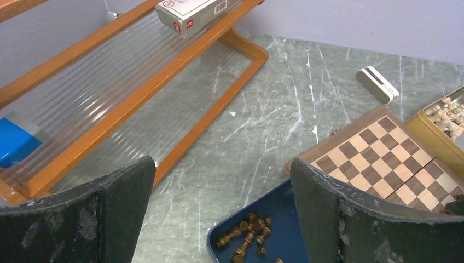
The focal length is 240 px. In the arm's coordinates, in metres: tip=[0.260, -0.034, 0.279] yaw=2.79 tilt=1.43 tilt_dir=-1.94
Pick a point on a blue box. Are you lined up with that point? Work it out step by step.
Blue box: pixel (284, 243)
Going straight down, the gripper lands at: (207, 229)
Error right in the image ~ 0.126 m
Error up in the image ~ -0.018 m
Image right, in the arm's axes = (cos(yaw), sin(yaw)) = (cos(2.79), sin(2.79)) = (-0.939, 0.344)
Image up, in the arm's axes = (-sin(yaw), cos(yaw)) = (-0.344, -0.939)
Move = error right * image right + error up * image up = 0.126 * (-0.939, 0.344) + (-0.018) * (-0.344, -0.939) = (-0.112, 0.060) m
New position = tip + move = (0.260, -0.034) + (-0.112, 0.060) = (0.148, 0.026) m
Distance to move = sqrt((-0.112)**2 + 0.060**2) = 0.127 m
Lined up (within 0.02 m)? 0.127 >= 0.02, so no
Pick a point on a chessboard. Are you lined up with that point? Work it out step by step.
Chessboard: pixel (372, 155)
Going straight down, the gripper lands at: (207, 229)
Error right in the image ~ 0.311 m
Error up in the image ~ 0.137 m
Image right, in the arm's axes = (cos(yaw), sin(yaw)) = (cos(2.79), sin(2.79)) = (-0.939, 0.344)
Image up, in the arm's axes = (-sin(yaw), cos(yaw)) = (-0.344, -0.939)
Move = error right * image right + error up * image up = 0.311 * (-0.939, 0.344) + 0.137 * (-0.344, -0.939) = (-0.339, -0.022) m
New position = tip + move = (0.260, -0.034) + (-0.339, -0.022) = (-0.079, -0.056) m
Distance to move = sqrt((-0.339)**2 + (-0.022)**2) = 0.340 m
Lined up (within 0.02 m)? 0.340 >= 0.02, so no
